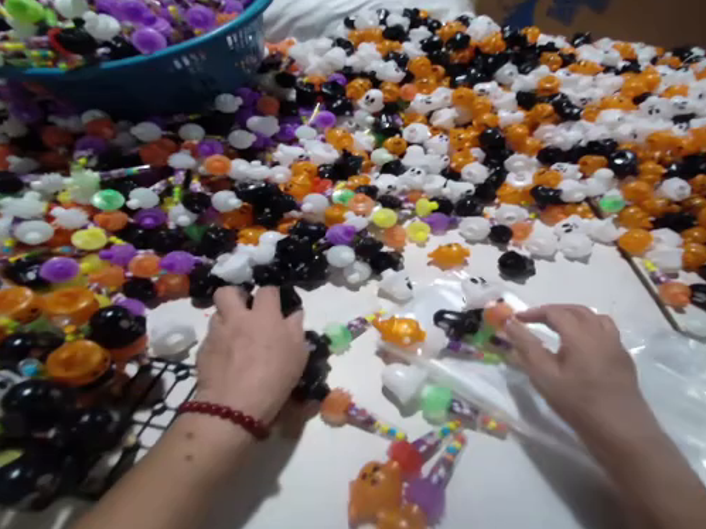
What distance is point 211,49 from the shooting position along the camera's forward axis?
1.567ft

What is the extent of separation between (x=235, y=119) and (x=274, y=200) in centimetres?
19.3

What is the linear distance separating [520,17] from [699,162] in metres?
0.707

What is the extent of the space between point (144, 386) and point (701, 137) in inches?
31.28

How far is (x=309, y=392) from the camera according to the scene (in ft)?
1.324

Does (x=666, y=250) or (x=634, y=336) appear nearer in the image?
(x=634, y=336)

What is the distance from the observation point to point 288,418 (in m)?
0.411

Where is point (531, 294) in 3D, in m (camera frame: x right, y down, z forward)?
(0.204, 0.045, 0.515)

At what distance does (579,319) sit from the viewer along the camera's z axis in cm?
36.2

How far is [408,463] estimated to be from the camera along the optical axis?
15.01 inches

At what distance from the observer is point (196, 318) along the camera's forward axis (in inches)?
18.87

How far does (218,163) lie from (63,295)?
0.254 meters

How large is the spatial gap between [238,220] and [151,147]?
6.32 inches

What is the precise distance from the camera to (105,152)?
20.20 inches

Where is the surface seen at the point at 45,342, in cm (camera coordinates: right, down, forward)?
(-22.0, 7.1, 35.3)

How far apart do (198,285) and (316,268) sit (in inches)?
4.88

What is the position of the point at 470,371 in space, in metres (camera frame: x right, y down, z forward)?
(0.110, 0.130, 0.440)

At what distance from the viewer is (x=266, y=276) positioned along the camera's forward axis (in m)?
0.501

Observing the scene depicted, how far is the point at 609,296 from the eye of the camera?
518 mm
